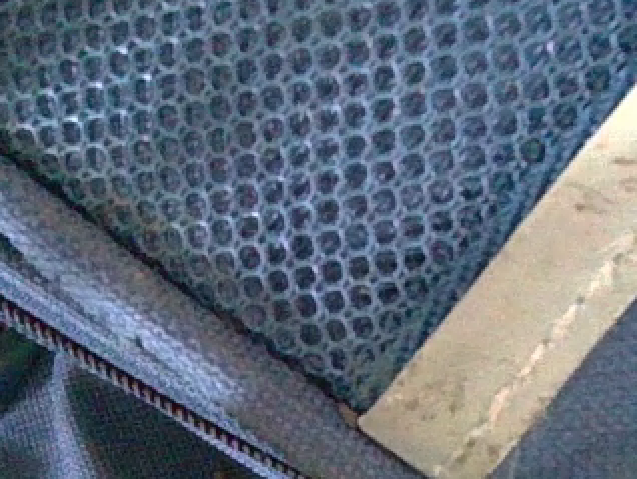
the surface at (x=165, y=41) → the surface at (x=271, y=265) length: 0.8 inches
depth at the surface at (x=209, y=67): 2.7 inches
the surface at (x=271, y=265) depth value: 2.7 inches
